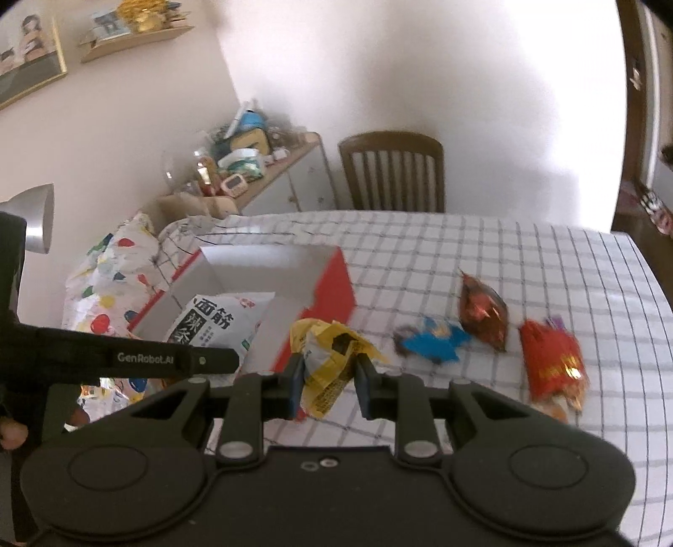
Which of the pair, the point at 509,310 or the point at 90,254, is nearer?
the point at 509,310

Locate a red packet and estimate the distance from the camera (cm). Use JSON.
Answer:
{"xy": [551, 362], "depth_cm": 25.1}

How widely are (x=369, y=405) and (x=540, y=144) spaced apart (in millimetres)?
1199

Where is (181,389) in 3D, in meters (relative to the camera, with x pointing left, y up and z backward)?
(0.043, -0.030, -0.080)

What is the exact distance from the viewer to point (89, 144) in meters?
0.64

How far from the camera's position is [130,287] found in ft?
1.79

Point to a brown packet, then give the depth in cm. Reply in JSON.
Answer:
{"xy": [483, 315], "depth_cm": 32.3}

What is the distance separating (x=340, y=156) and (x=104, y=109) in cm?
92.8

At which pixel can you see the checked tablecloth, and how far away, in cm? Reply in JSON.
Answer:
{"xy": [504, 261], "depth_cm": 45.6}

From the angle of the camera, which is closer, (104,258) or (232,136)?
(104,258)

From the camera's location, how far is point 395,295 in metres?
0.46

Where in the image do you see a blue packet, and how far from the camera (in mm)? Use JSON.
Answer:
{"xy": [433, 341], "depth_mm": 328}

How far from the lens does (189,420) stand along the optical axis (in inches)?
2.63

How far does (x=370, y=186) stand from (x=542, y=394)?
1.13 m

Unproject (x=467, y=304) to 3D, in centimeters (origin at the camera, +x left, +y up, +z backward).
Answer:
(-15.6, -2.1, -33.4)

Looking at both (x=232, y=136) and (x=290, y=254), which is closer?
(x=290, y=254)

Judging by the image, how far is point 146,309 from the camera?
0.41 meters

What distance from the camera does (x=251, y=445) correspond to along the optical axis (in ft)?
0.19

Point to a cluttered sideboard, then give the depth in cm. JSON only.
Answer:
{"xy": [269, 176], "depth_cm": 95.8}

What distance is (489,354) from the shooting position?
344 mm

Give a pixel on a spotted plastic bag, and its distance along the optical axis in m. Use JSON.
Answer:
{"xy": [113, 277], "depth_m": 0.563}

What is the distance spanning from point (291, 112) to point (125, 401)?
3.900ft

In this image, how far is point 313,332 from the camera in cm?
13.1
